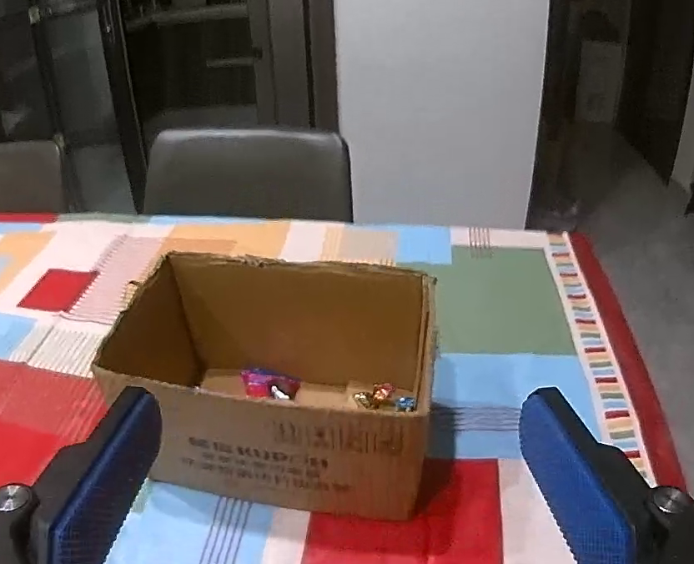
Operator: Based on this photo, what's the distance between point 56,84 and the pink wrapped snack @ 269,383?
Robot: 67.3 inches
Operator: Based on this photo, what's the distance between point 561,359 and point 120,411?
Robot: 20.2 inches
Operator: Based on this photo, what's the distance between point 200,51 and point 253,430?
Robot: 137.5 inches
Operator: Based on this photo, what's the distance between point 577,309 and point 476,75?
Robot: 37.9 inches
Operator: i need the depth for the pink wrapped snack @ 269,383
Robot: 18.6 inches
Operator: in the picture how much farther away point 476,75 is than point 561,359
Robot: 31.6 inches
